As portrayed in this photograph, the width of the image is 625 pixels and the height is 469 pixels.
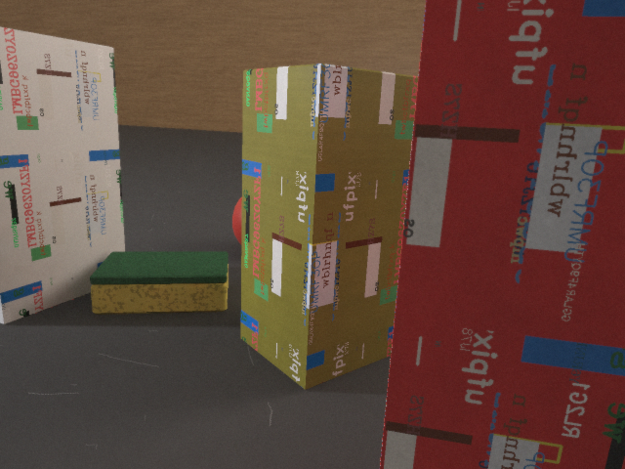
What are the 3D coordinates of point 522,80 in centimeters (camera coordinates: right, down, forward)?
(3.7, -2.7, 8.1)

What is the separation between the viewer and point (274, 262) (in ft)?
0.787

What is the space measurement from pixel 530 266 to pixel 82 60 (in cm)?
31.4

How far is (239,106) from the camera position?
9.667 feet

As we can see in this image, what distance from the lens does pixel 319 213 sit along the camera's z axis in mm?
211

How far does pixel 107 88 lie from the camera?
325 mm

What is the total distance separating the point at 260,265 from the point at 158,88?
3.173 metres

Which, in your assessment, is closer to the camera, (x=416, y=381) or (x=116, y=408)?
(x=416, y=381)

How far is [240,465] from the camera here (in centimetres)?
18.1

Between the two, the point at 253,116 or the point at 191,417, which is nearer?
the point at 191,417

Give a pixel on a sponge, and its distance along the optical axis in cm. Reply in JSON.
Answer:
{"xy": [160, 282], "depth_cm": 30.4}

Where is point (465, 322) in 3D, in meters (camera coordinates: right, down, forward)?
(0.031, 0.018, 0.093)

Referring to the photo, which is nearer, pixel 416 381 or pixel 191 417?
pixel 416 381

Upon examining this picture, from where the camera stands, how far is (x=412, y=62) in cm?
257.0

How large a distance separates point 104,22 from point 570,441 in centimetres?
364.9

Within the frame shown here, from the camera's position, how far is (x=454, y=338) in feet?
0.310

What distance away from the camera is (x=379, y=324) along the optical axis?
0.840 ft

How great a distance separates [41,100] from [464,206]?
0.287 meters
